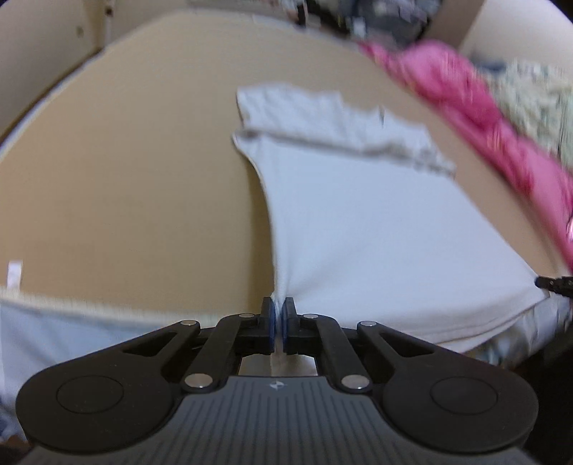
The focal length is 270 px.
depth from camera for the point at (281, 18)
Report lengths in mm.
1545 millimeters

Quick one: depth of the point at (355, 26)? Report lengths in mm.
1643 millimeters

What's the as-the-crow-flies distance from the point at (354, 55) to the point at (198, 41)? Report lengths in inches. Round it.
35 inches

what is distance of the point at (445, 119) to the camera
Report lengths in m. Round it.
1.00 meters

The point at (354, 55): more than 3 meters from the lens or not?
no

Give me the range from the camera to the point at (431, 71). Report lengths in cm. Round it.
103 centimeters

